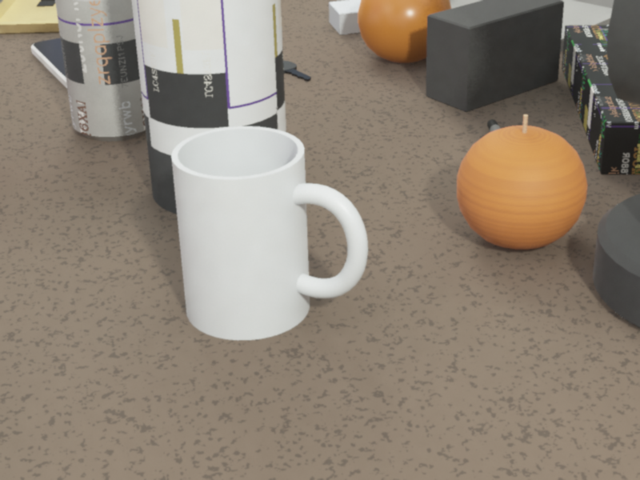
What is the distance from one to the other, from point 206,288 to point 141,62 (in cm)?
17.6

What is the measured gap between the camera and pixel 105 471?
1.561ft

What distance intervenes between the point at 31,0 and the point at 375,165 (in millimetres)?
497

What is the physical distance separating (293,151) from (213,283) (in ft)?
0.256

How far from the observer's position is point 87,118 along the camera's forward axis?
0.786 metres

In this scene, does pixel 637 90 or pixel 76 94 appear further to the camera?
pixel 76 94

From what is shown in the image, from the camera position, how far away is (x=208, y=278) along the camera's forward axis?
0.551m

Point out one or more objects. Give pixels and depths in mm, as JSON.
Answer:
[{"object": "mug", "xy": [254, 232], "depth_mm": 536}, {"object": "box", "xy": [600, 101], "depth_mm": 740}]

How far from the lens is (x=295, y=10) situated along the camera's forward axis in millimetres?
1074

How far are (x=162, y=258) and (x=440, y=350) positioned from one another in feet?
0.593

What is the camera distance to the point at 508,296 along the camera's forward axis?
59.4cm

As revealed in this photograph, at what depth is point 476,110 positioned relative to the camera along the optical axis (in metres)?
0.832

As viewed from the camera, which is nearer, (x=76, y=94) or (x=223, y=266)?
(x=223, y=266)

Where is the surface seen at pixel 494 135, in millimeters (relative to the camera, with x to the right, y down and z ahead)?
(97, -58, 622)

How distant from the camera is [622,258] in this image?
0.559 m

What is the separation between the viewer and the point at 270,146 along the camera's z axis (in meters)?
0.577

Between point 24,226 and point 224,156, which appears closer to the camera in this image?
point 224,156

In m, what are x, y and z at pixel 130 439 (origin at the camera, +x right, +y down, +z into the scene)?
(-0.084, 0.088, 0.495)
